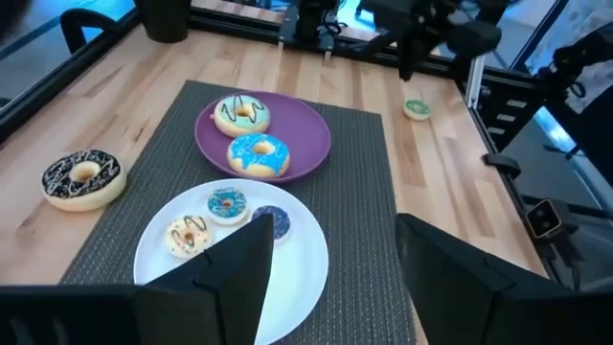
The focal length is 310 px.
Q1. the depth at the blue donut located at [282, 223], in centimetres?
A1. 36.3cm

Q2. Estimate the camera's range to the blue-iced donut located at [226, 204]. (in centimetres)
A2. 36.8cm

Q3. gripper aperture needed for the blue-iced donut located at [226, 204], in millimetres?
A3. 44mm

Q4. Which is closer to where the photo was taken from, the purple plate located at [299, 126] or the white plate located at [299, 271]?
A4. the white plate

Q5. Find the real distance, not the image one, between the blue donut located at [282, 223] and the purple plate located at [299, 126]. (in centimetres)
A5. 20.3cm

